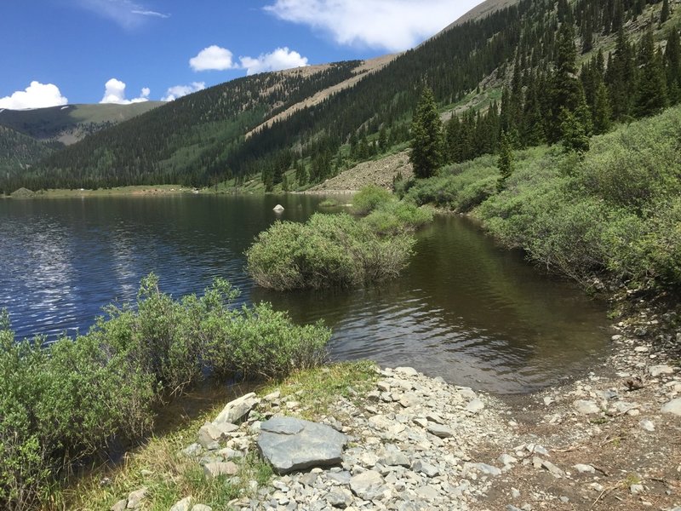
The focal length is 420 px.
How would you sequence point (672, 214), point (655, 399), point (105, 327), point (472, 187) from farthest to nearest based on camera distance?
1. point (472, 187)
2. point (672, 214)
3. point (105, 327)
4. point (655, 399)

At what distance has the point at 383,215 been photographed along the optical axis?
51.6m

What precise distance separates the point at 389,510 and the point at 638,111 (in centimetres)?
9118

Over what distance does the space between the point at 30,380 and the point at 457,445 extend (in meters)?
10.7

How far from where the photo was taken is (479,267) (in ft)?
117

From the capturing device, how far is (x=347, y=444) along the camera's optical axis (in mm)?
10086

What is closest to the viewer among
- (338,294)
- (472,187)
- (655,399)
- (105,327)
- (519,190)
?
(655,399)

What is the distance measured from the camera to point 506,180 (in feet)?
193

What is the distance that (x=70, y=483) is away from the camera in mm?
10234

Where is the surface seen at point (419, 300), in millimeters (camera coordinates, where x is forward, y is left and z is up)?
(27469, -5161, -2929)

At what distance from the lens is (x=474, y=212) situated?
72.5 m

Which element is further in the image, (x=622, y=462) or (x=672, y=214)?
(x=672, y=214)

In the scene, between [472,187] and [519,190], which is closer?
[519,190]

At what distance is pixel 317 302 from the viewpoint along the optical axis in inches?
1099

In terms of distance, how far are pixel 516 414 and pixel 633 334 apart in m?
8.75

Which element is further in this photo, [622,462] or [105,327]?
[105,327]

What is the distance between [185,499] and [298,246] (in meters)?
22.6

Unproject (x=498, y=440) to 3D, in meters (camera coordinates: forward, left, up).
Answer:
(11.11, -4.19, -4.91)

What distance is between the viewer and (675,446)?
31.2 ft

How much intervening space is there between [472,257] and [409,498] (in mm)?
33499

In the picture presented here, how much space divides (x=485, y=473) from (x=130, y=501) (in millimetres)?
7741

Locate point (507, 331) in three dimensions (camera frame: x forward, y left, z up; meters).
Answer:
(21.05, -8.40, -3.83)

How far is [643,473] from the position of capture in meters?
8.79
